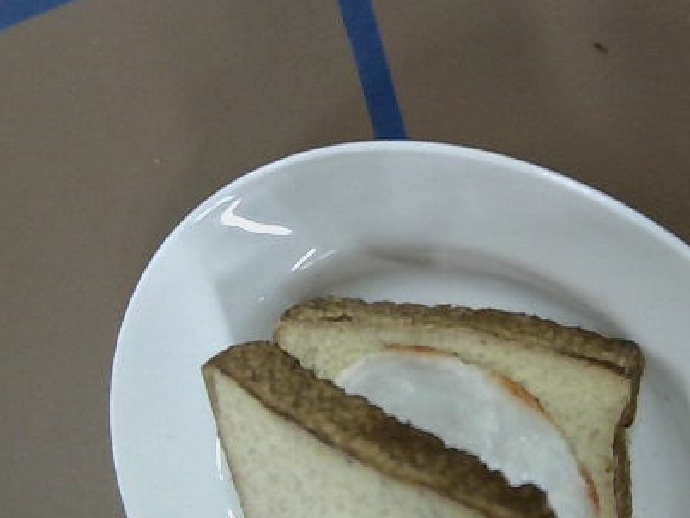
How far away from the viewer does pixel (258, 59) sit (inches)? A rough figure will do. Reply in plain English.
Roughly 10 inches.
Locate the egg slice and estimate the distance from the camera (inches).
(484, 422), 8 inches
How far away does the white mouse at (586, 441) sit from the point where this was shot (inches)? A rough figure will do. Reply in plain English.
This image doesn't seem to have a white mouse in it.
